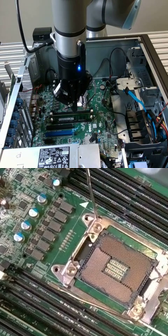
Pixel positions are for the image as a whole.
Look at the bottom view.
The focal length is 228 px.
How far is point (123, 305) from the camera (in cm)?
20.8
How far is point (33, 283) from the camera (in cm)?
21.0
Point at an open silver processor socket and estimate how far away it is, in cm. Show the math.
Location: (114, 266)
Endpoints: (76, 248), (159, 296)
Size in the image = √((159 − 76)² + (296 − 248)²) = 96 px
True size ≈ 8.5 cm
Depth = focal length × true size ÷ size in the image = 228 × 8.5 ÷ 96 = 20.2 cm
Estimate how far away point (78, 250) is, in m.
0.212
